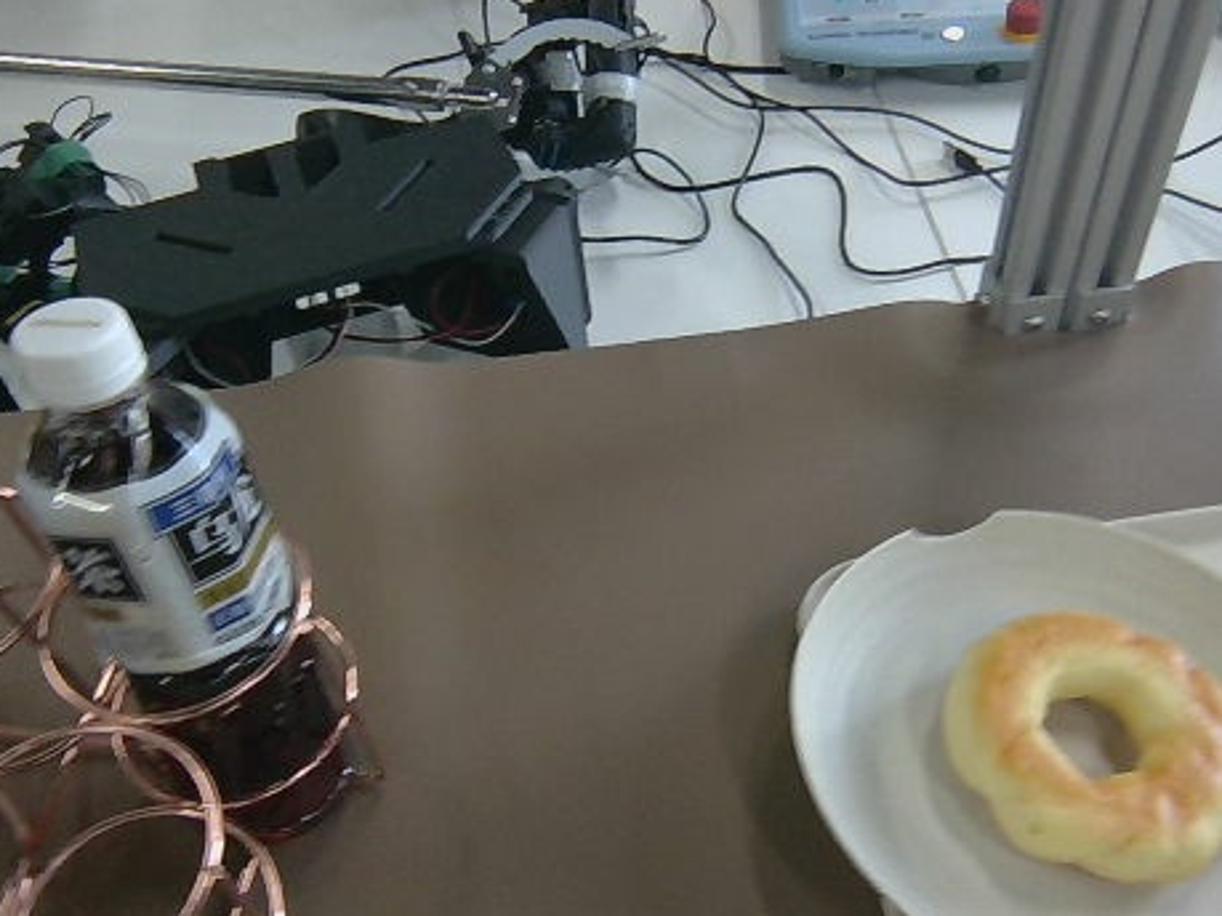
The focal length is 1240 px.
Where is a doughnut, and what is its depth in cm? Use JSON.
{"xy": [1146, 824], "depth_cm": 41.8}
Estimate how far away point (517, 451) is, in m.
0.588
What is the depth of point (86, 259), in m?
0.661
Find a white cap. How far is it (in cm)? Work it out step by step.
Position in the image: (81, 358)
Opposite edges: (18, 373), (137, 334)
Size in pixels = sqrt((137 - 18)^2 + (373 - 334)^2) = 125 px
Physical size ≈ 3.3 cm
Depth = focal length * physical size / size in pixels = 1240 * 3.3 / 125 = 32.7 cm
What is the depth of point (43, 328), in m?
0.342
